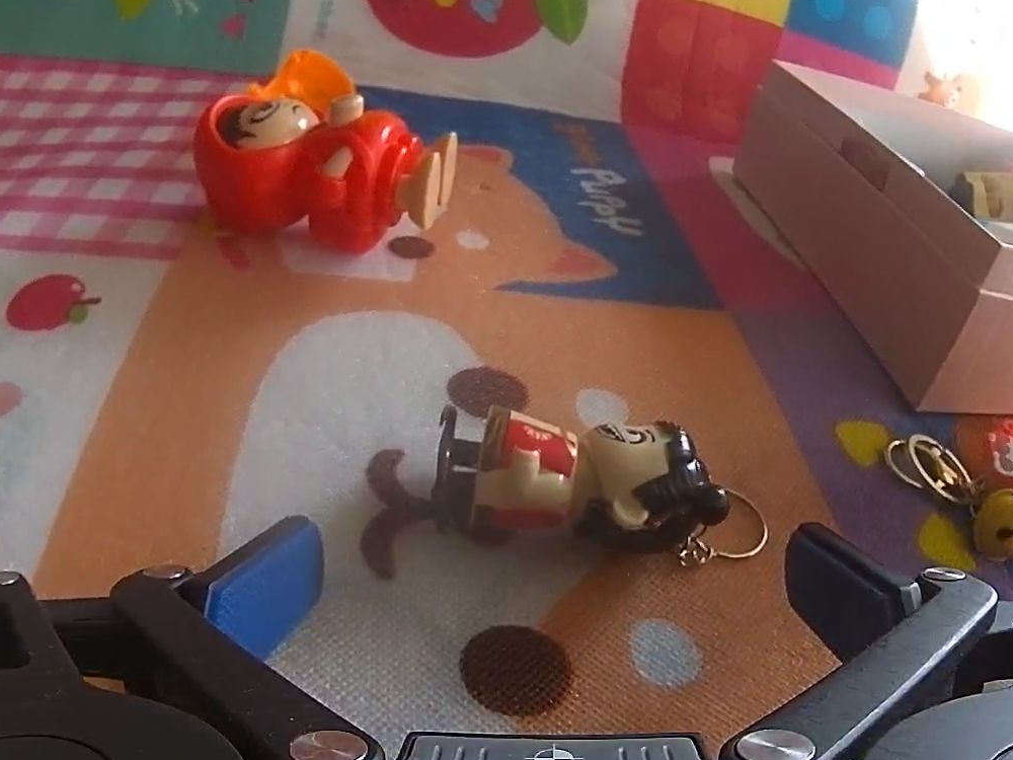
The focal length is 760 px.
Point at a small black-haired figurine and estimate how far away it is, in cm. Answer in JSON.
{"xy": [629, 488], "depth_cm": 15.8}
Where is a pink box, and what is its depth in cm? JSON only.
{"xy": [979, 323], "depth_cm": 22.3}
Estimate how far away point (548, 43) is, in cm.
41.9
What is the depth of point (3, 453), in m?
0.15
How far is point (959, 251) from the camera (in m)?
0.23
